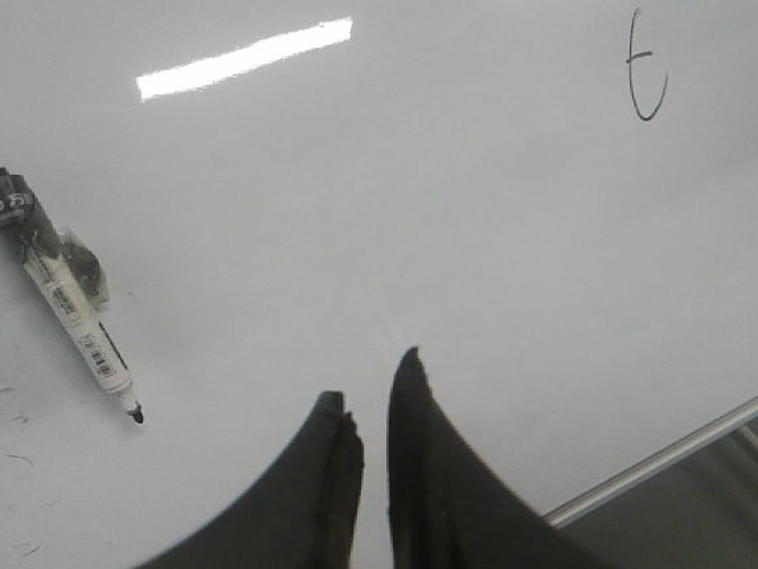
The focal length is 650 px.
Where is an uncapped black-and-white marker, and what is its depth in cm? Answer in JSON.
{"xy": [69, 306], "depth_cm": 30.1}
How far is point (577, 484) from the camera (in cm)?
45.6
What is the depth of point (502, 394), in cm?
42.4
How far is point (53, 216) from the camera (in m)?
0.311
